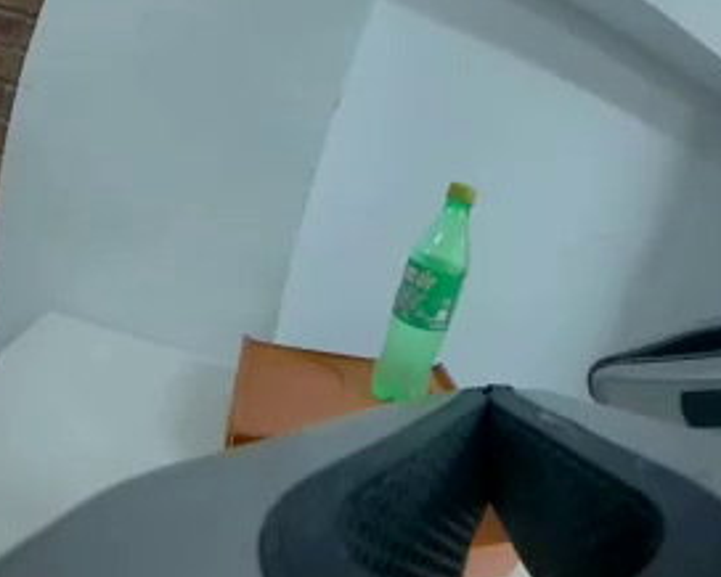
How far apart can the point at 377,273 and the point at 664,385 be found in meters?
0.588

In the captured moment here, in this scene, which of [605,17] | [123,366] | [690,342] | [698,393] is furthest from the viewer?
[605,17]

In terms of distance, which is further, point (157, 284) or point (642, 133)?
point (642, 133)

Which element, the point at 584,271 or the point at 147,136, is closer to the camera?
the point at 147,136

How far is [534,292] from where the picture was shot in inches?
30.63

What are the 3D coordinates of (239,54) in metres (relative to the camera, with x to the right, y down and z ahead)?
(-0.152, -0.260, 0.420)

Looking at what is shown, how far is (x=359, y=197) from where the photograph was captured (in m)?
0.675

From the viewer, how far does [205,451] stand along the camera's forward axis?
395mm

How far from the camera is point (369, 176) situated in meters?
0.663

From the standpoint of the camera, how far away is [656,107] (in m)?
0.647

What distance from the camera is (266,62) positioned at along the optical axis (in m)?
0.425

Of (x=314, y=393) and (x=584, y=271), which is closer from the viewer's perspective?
(x=314, y=393)

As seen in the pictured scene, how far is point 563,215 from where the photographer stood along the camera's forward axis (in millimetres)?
721

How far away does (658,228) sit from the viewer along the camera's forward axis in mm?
756

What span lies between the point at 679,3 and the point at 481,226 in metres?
0.571

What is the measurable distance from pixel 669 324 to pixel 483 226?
0.637m

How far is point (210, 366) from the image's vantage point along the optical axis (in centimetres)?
52.5

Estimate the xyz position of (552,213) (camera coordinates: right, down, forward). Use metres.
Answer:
(0.376, -0.142, 0.717)

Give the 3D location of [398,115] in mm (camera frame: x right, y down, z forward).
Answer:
(55, -289, 629)

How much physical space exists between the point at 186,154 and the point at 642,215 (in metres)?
0.882

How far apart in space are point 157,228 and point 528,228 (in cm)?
62.1

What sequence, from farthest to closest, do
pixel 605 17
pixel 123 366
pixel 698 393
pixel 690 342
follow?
pixel 605 17
pixel 123 366
pixel 690 342
pixel 698 393

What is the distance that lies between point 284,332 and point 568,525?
2.299 ft
